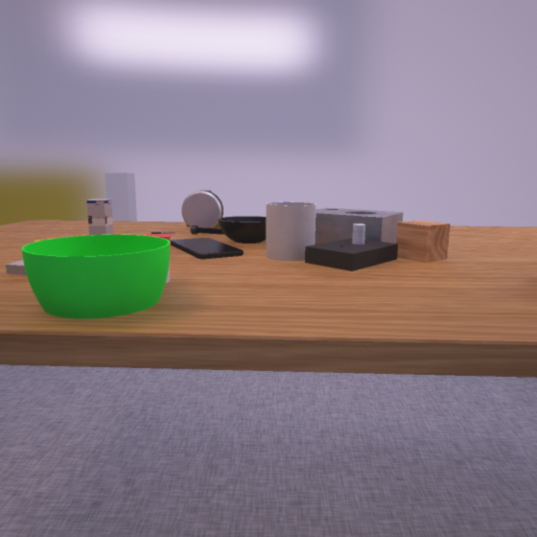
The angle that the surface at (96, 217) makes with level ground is 90°.
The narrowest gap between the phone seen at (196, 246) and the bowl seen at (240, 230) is 2.3 centimeters.
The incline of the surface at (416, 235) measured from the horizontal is 90°.
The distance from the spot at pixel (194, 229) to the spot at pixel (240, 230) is 16.1 centimeters.
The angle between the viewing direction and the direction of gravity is 78°.
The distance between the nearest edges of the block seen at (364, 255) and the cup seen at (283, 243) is 1.0 centimeters.
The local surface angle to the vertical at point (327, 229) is 0°.
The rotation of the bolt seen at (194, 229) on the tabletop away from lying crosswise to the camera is 20°.
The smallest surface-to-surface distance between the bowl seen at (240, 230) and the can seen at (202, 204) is 8.6 centimeters.
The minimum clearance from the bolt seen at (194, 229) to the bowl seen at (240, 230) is 2.8 centimeters.
